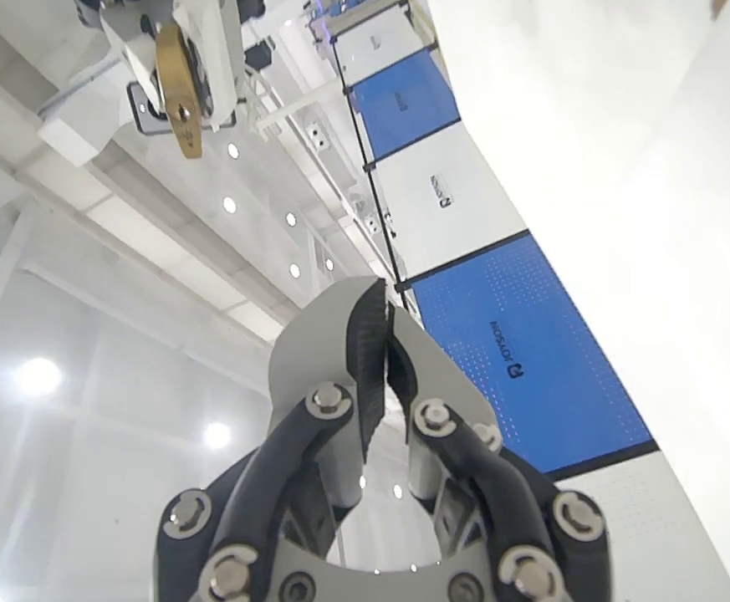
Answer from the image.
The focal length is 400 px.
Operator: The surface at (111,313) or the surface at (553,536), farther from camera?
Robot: surface at (111,313)
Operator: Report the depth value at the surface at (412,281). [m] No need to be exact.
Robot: 2.8
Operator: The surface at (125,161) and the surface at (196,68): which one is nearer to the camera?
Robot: surface at (196,68)
